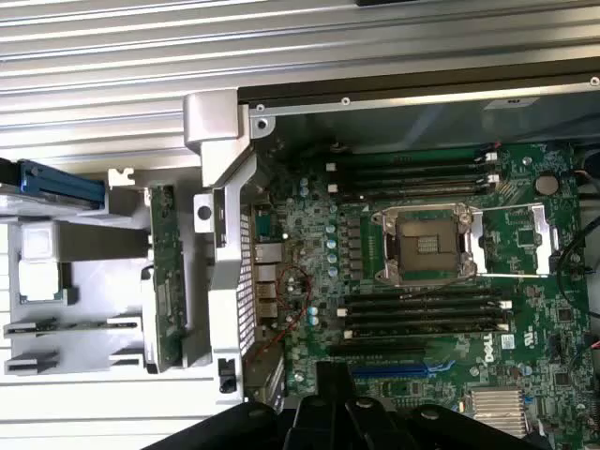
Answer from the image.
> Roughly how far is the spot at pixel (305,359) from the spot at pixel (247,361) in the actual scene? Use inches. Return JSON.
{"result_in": 3.5}
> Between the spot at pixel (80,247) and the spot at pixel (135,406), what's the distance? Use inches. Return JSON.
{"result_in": 8.2}
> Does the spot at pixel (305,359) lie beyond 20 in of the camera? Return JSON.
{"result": false}
